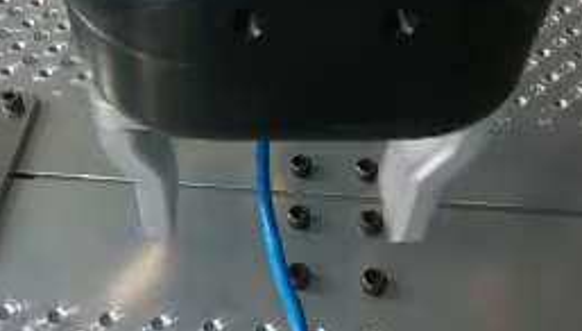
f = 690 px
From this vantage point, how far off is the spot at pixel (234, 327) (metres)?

It's roughly 0.258 metres from the lens.

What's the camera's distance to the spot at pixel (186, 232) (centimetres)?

I'd say 28.6 centimetres.

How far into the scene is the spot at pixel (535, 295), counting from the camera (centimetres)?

The spot at pixel (535, 295) sits about 27.9 centimetres away.

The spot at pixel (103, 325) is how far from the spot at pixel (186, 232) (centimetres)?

roughly 5.3 centimetres

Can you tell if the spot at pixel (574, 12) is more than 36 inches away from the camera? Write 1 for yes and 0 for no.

0

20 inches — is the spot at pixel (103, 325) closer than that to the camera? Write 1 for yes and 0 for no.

1

